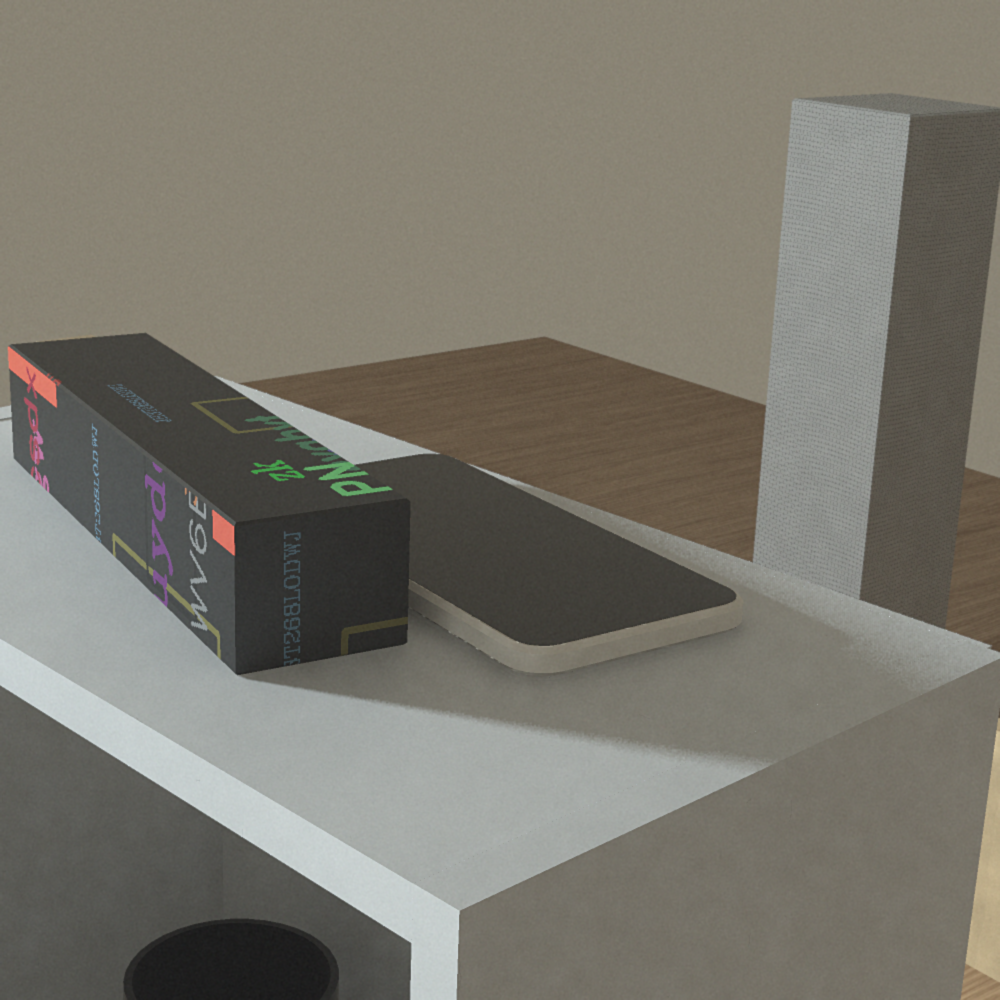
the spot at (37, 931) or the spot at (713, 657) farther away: The spot at (37, 931)
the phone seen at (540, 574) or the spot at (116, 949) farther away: The spot at (116, 949)
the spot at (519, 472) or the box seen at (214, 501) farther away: The spot at (519, 472)
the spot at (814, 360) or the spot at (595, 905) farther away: The spot at (814, 360)
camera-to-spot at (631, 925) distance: 0.39m
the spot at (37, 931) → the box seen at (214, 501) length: 0.34m
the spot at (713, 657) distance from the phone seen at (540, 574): 0.06m
